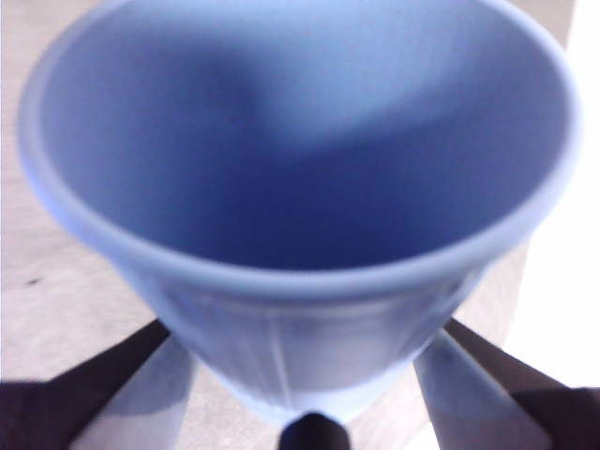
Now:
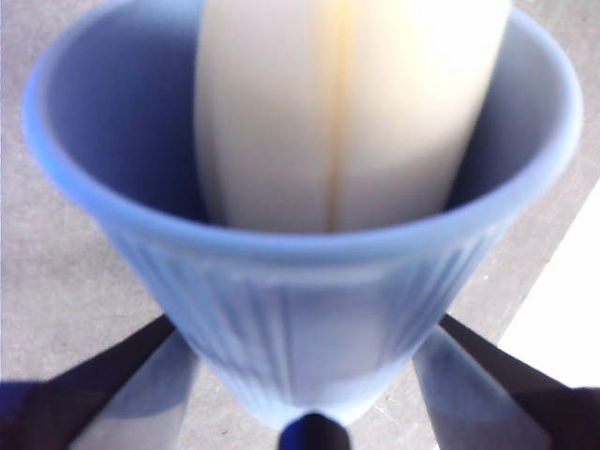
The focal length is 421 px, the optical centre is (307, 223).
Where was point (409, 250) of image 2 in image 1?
moved
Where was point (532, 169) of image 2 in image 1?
moved
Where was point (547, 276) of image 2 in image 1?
[579, 56]
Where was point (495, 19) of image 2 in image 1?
out of view
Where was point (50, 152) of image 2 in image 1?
moved
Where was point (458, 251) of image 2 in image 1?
moved
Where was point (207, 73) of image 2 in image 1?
out of view
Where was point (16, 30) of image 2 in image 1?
out of view
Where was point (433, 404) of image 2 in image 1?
on the gripper
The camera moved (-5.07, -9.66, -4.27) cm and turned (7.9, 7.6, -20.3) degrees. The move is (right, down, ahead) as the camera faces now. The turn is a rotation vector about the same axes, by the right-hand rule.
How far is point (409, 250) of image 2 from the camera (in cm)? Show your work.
Match in image 1: it moved, so can't triangulate
Depth by eye ≈ 6.1 cm
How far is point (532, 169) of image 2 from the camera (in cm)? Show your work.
Match in image 1: it moved, so can't triangulate
Depth by eye ≈ 6.4 cm
